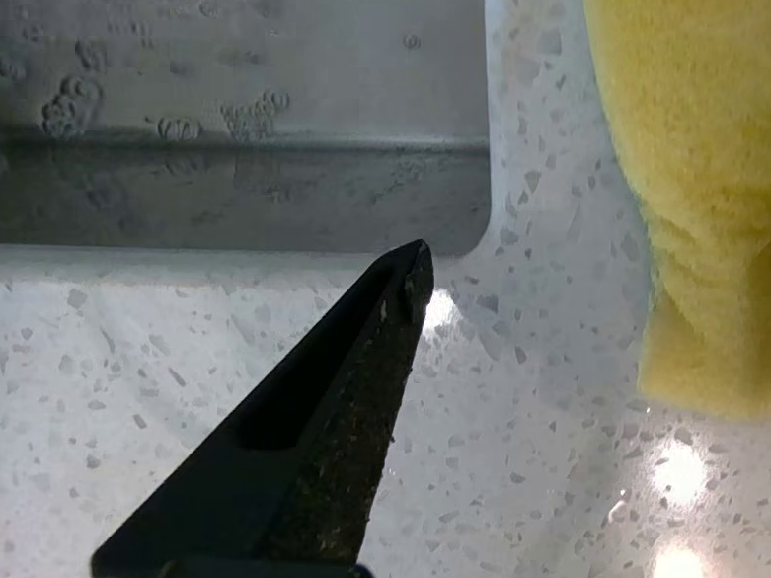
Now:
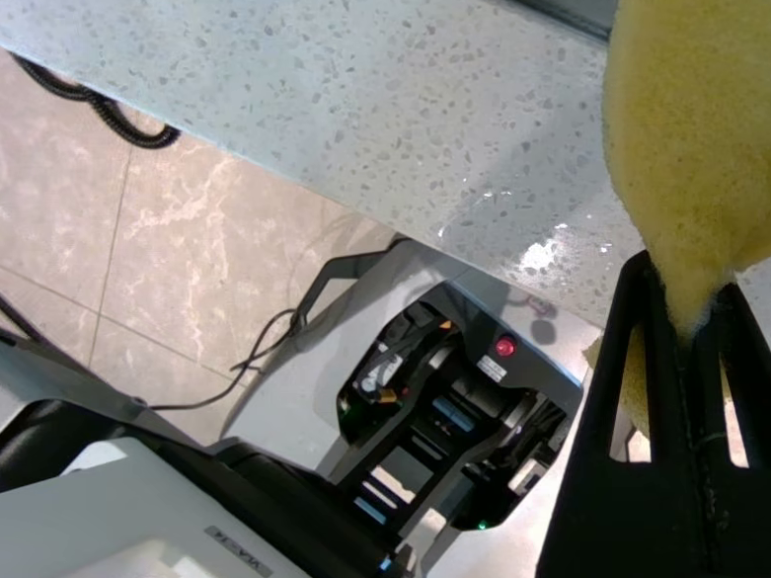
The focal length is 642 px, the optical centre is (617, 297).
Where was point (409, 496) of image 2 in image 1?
out of view
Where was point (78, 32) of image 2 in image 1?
out of view
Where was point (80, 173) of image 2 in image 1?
out of view
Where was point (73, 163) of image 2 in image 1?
out of view
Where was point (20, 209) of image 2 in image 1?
out of view
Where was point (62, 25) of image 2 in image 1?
out of view
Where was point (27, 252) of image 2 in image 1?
out of view
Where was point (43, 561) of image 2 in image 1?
out of view
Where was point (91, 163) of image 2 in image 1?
out of view
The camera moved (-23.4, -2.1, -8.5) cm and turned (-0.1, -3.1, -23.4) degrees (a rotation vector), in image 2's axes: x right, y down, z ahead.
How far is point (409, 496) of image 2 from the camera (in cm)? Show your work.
In image 1: out of view, so can't triangulate
Depth ≈ 89.4 cm
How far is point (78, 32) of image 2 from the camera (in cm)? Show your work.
In image 1: out of view, so can't triangulate
Depth ≈ 27.3 cm
